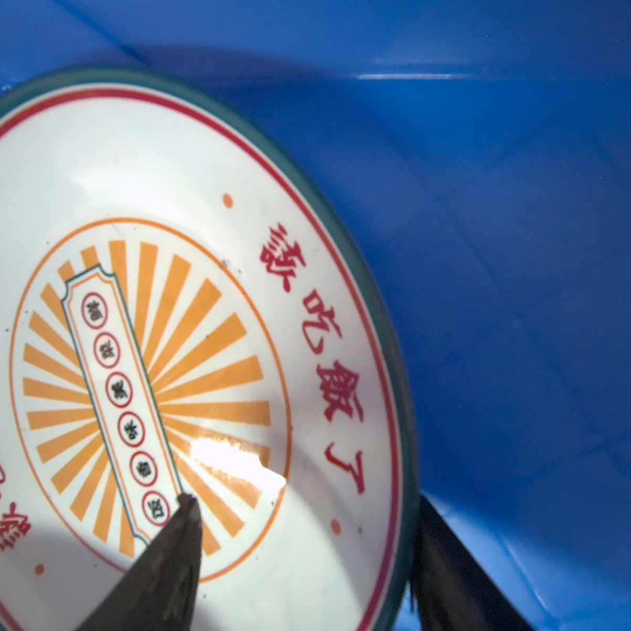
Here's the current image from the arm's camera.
Question: As seen by the hand camera, should the hand move up or down to line up on the orange-sunburst plate located at [146, 355]? Answer in a sentence.
Answer: It has to go up to point at the orange-sunburst plate located at [146, 355].

Question: Looking at the image, is the orange-sunburst plate located at [146, 355] situated on the gripper's left or right? Tell me briefly.
Answer: Confirmed: left.

Question: What's the camera's distance to the orange-sunburst plate located at [146, 355]? [cm] Tell me briefly.
Answer: 12.1 centimeters from the camera.

